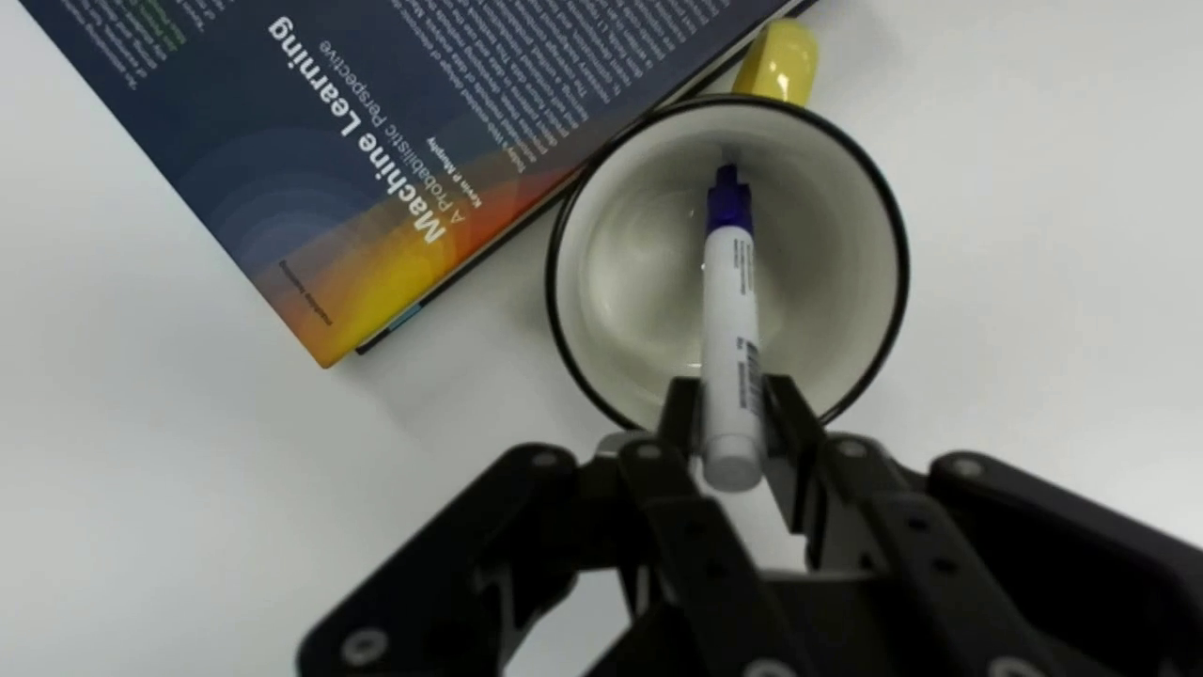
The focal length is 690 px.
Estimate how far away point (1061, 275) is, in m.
0.27
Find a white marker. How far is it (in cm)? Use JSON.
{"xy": [730, 300], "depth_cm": 17.5}
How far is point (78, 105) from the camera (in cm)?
26.1
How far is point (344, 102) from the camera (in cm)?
21.6
